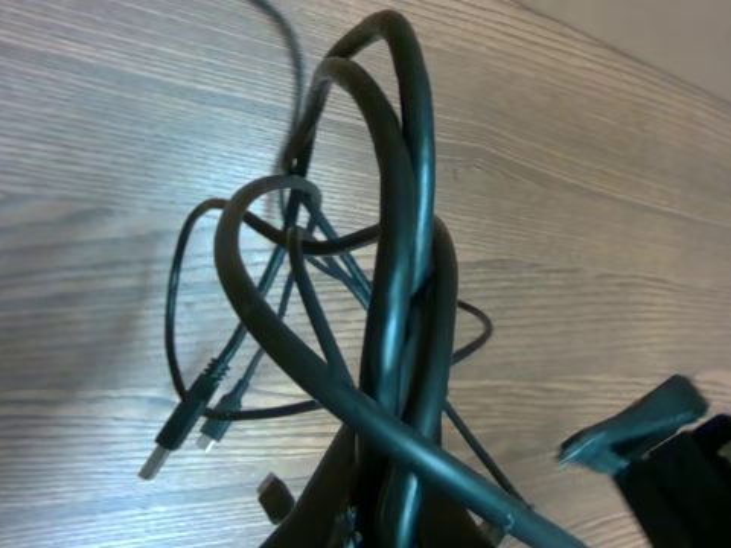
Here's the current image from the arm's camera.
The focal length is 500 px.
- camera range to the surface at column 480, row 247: 469 mm.
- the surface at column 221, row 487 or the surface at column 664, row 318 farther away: The surface at column 664, row 318.
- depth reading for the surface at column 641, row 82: 574 mm.
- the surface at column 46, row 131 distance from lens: 315 mm.
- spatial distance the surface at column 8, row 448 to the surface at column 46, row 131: 196 mm.
